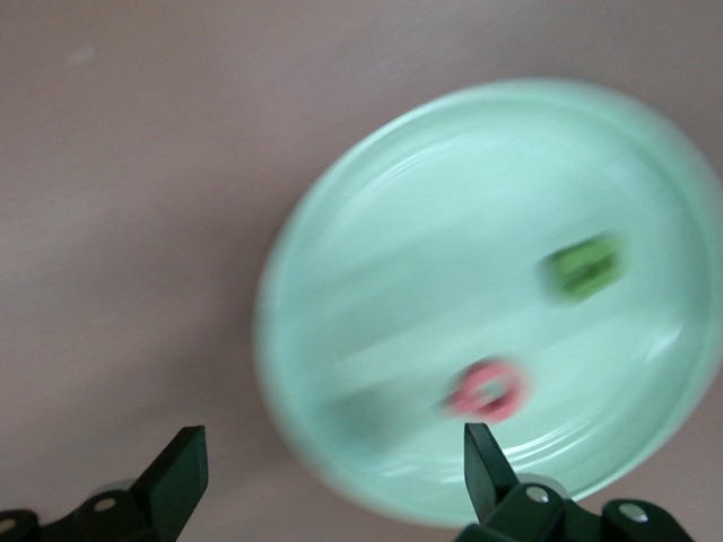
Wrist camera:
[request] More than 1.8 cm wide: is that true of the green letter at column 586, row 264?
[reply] Yes
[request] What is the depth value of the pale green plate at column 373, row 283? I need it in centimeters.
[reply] The depth is 19.8 cm.
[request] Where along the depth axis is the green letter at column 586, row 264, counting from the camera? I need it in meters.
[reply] It's about 0.198 m away.
